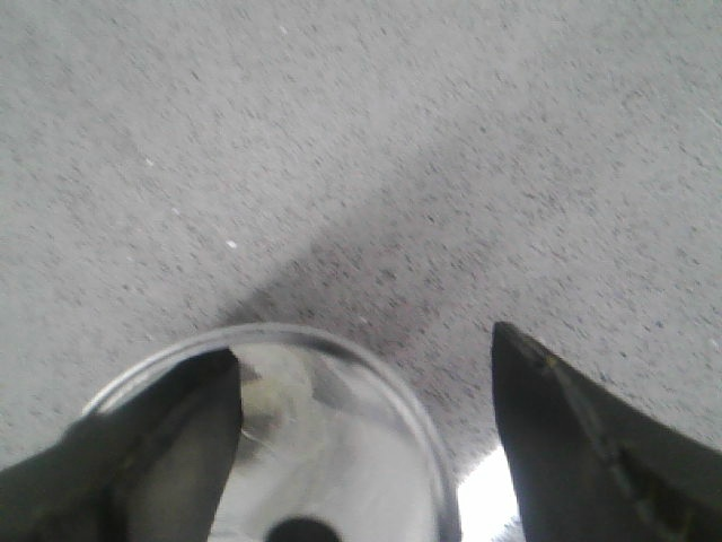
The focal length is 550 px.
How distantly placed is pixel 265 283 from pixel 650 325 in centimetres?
21.3

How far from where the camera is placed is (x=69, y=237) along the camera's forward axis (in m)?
0.332

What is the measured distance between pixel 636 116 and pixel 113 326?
0.332 metres

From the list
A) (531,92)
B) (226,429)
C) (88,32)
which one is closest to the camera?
(226,429)

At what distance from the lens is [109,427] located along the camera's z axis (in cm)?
8.0

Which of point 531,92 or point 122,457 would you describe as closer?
point 122,457

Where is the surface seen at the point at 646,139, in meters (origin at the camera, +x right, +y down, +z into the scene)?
(0.171, -0.064, 0.334)

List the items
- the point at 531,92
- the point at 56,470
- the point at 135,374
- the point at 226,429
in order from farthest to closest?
the point at 531,92, the point at 135,374, the point at 226,429, the point at 56,470

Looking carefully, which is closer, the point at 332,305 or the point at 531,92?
the point at 332,305

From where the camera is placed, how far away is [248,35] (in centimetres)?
36.9

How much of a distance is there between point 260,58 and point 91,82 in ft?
0.362

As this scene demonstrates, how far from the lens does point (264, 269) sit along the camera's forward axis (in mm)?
321

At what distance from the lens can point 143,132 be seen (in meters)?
0.350

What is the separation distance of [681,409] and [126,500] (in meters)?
0.297

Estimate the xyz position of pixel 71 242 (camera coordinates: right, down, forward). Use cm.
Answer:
(-17.2, -0.2, 33.1)

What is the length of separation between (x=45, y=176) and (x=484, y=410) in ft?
0.967

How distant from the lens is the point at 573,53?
35.4 cm

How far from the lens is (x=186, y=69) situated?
36.3 cm

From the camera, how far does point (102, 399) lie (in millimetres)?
302

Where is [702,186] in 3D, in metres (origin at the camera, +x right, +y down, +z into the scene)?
(0.198, -0.034, 0.324)

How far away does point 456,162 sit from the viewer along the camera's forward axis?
1.101ft

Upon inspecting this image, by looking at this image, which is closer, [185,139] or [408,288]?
[408,288]

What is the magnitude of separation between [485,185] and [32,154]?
0.924 ft
